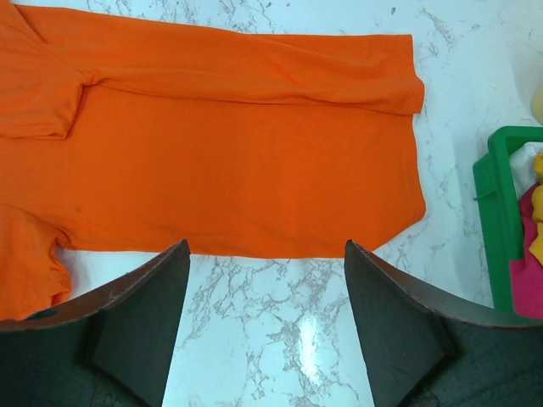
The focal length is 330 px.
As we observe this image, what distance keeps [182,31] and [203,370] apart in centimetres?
39.2

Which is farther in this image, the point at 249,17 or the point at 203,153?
the point at 249,17

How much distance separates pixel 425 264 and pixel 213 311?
0.739ft

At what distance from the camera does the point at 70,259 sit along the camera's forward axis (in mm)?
341

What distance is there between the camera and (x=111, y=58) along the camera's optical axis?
40.3 cm

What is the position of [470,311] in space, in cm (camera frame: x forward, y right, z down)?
(7.3, 4.5, 2.4)

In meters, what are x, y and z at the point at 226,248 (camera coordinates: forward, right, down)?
(0.347, -0.046, 0.046)

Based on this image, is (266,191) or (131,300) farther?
(266,191)

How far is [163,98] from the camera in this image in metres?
0.394

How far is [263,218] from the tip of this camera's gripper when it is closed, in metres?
0.206

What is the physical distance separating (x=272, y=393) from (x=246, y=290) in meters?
0.098

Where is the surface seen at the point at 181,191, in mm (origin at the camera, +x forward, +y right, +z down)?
(362, -96, -14)

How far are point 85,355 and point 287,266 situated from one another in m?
0.285

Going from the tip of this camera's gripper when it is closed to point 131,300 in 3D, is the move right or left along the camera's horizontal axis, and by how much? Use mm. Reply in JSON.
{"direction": "left", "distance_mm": 35}

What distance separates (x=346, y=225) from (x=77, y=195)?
11.53 inches

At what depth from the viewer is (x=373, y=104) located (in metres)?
0.385

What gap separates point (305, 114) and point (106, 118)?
0.235m

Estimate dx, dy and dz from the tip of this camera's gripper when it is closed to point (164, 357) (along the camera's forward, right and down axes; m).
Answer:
(-0.036, -0.034, 0.032)

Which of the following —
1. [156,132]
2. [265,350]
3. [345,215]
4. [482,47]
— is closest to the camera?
[265,350]

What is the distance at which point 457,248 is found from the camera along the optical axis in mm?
353

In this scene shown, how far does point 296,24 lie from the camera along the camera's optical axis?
435 mm

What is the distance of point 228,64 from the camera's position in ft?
1.327

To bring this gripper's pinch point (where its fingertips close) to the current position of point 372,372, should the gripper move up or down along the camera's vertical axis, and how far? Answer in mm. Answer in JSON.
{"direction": "down", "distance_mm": 36}

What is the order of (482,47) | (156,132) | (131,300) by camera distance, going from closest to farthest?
1. (131,300)
2. (156,132)
3. (482,47)

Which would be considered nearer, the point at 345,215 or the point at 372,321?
the point at 372,321

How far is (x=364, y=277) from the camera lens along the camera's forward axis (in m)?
0.118

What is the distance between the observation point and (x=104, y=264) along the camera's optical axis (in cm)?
34.1
